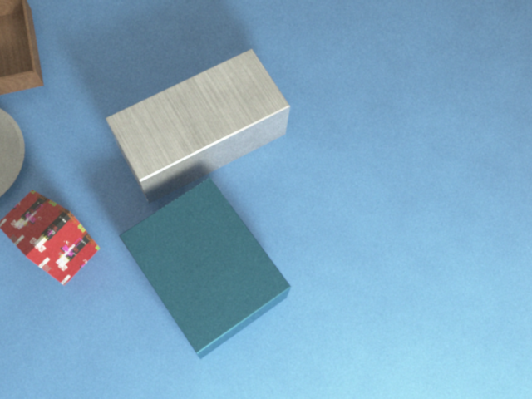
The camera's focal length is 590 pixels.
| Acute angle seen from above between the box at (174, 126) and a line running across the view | 30 deg |
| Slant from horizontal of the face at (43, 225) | 49 deg |
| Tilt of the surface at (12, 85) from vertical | 0 deg |
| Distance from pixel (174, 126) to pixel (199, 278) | 6.1 in |
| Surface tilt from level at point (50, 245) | 90 deg |
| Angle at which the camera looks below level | 70 deg |
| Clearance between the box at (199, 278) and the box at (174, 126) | 1.0 in |
